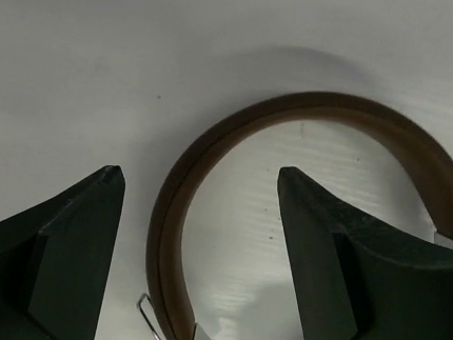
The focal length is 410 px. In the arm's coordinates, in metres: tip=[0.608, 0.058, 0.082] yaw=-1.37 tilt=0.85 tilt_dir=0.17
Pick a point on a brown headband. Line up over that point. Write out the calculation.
Brown headband: at (435, 175)
Going straight down, the gripper lands at: (199, 161)
Error right in the picture ≈ 0.113 m
Error up in the picture ≈ -0.009 m
Picture right, in the arm's axes = (cos(yaw), sin(yaw)) = (cos(-1.37), sin(-1.37)) = (0.199, -0.980)
Picture up, in the arm's axes = (-sin(yaw), cos(yaw)) = (0.980, 0.199)
Move = error right × picture right + error up × picture up = 0.113 × (0.199, -0.980) + (-0.009) × (0.980, 0.199) = (0.014, -0.113) m
New position = tip + move = (0.608, 0.058) + (0.014, -0.113) = (0.622, -0.055) m
Length of the move = √(0.014² + (-0.113)²) = 0.114 m
Already lined up (within 0.02 m)? 0.114 ≥ 0.02, so no
